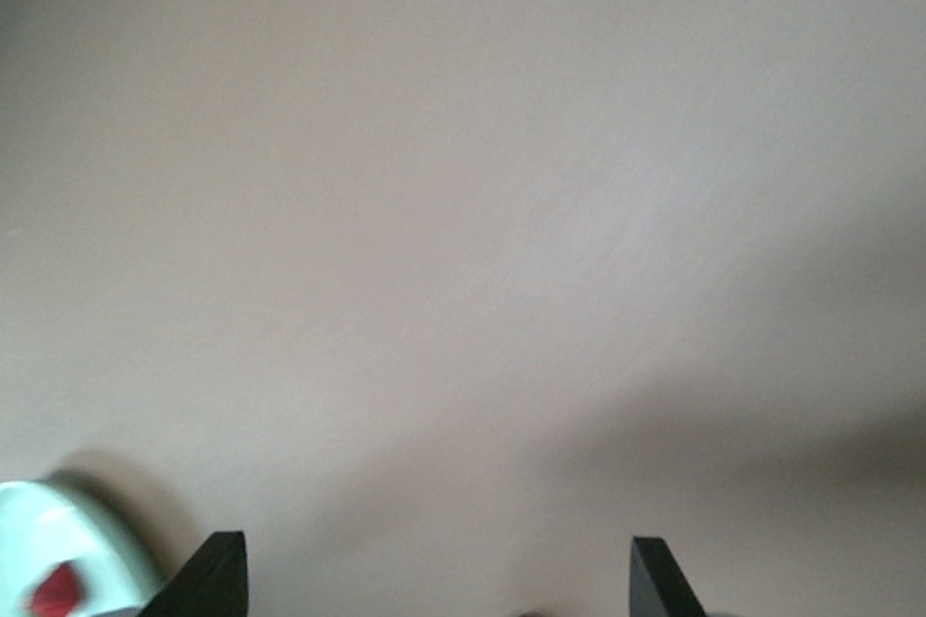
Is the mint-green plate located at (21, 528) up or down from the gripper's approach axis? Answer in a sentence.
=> For pointing at the mint-green plate located at (21, 528), the required vertical shift in the gripper frame is down.
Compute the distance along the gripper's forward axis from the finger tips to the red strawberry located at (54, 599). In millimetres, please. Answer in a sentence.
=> Along the tool axis, the red strawberry located at (54, 599) sits beyond the tool tip by 206 millimetres.
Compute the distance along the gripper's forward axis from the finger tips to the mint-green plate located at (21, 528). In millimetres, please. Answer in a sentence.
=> Along the tool axis, the mint-green plate located at (21, 528) sits beyond the tool tip by 247 millimetres.
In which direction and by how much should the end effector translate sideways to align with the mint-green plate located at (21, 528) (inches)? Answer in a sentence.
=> I need to move sideways to line up with the mint-green plate located at (21, 528), and the move is 11.4 inches left.
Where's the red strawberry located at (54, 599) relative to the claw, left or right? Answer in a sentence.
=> Measured against the claw, the red strawberry located at (54, 599) lies left.
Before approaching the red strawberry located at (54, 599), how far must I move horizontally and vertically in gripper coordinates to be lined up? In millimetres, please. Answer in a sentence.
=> Aligning the claw with the red strawberry located at (54, 599) in the end effector's frame takes 243 millimetres left and 135 millimetres down.
